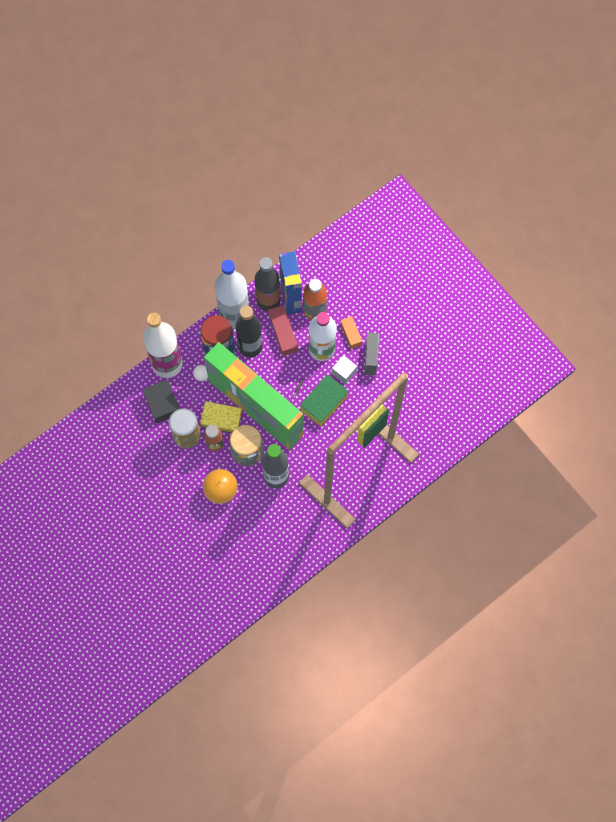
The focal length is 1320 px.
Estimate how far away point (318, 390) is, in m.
3.18
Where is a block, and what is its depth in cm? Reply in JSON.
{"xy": [351, 332], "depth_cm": 323.8}
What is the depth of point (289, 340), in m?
3.22
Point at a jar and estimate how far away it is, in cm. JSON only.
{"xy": [246, 445], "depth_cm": 307.8}
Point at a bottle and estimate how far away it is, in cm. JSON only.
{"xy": [275, 467], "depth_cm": 299.7}
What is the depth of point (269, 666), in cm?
367.0
